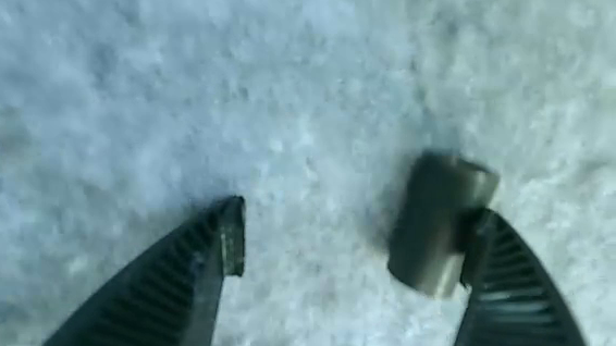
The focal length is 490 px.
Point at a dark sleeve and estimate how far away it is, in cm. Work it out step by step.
Position in the image: (440, 224)
Edges: (412, 287), (461, 157)
Size in the image = √((461 - 412)² + (287 - 157)²) = 139 px
True size ≈ 3.5 cm
Distance from the camera = focal length · true size / size in the image = 490 · 3.5 / 139 = 12.3 cm
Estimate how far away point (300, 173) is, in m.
0.123
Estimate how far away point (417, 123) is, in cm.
12.6
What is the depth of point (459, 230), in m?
0.120
